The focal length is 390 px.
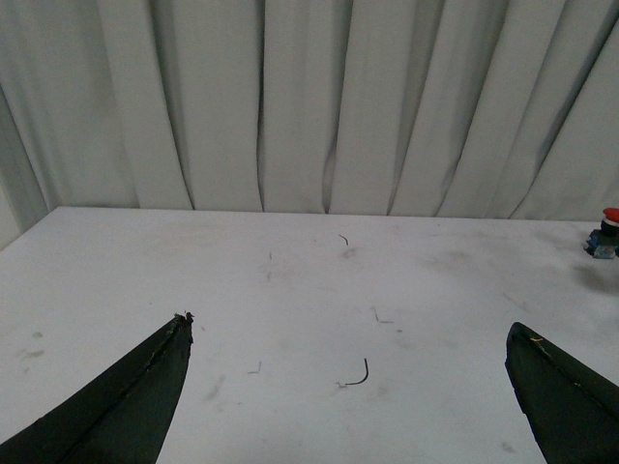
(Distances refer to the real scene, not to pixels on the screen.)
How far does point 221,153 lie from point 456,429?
0.492 m

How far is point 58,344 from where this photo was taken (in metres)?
0.421

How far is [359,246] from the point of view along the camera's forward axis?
0.614 metres

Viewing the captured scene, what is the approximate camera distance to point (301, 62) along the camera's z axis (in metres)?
0.531

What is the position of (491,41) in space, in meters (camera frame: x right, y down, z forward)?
(0.257, -0.278, 0.540)

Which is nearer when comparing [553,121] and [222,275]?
[222,275]

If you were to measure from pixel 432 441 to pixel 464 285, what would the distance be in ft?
0.833

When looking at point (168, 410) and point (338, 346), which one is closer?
point (168, 410)

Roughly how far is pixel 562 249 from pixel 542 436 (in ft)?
2.142

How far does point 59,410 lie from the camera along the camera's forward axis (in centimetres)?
6.6

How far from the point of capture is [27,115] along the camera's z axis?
57.8 cm

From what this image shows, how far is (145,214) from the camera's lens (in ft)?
2.230

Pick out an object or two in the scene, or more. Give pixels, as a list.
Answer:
- short curved wire (367, 374)

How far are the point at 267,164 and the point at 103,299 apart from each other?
1.021 ft

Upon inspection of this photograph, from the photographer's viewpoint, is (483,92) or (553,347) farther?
(483,92)

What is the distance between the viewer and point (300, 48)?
1.707 ft

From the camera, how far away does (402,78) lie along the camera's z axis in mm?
544

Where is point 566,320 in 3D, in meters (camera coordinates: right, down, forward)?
(0.327, 0.106, 0.487)
